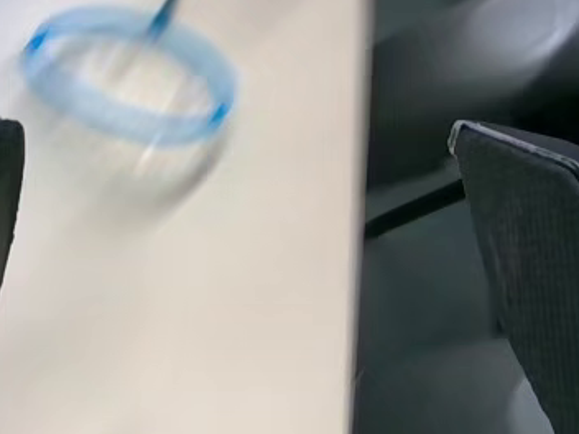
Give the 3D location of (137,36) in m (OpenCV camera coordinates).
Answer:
(-0.054, -0.064, 0.219)

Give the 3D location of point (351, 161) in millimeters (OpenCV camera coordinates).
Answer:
(20, -19, 218)

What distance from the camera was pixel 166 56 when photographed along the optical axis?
0.218 meters

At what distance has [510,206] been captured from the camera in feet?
0.292

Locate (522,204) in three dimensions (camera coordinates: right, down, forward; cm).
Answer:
(2.9, -0.2, 8.6)

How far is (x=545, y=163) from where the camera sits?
8.0cm

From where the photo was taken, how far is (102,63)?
0.210 m

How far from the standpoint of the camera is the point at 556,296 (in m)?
0.080

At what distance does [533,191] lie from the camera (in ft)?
0.271

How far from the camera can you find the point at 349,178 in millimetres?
215

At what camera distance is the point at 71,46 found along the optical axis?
0.694ft

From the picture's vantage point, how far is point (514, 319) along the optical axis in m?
0.090
